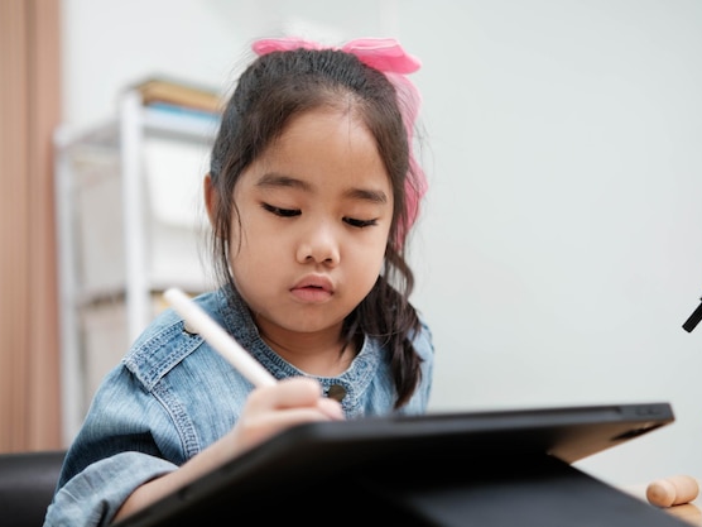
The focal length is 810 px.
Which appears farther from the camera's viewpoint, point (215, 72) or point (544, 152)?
point (215, 72)

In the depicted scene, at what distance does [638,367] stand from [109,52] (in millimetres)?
1630

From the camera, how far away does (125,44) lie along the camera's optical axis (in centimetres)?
214

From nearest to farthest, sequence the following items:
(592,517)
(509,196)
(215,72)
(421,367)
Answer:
(592,517) → (421,367) → (509,196) → (215,72)

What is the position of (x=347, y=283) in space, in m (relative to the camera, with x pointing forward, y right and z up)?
(0.68, 0.00, -0.02)

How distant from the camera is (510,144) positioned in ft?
4.23

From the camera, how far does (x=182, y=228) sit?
1773 mm

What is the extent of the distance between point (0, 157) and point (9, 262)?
235mm

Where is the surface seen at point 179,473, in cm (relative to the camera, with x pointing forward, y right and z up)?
(47, -10, -12)

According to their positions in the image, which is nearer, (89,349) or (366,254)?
(366,254)

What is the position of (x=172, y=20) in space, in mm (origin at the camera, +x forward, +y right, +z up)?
(2238, -492, 667)

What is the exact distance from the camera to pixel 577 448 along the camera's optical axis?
0.45 metres

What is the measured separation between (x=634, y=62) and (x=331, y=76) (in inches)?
17.5

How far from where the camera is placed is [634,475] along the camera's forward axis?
0.97m

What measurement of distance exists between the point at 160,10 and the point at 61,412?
43.2 inches

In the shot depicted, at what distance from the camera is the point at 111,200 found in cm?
179

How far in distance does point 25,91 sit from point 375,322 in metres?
1.39

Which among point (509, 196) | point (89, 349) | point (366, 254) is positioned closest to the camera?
point (366, 254)

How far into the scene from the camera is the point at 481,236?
1.38 meters

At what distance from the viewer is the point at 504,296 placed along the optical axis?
132 centimetres

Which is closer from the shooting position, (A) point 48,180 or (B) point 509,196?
(B) point 509,196

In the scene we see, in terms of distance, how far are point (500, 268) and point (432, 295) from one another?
20cm

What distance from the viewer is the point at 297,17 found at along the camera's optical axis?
2260 millimetres
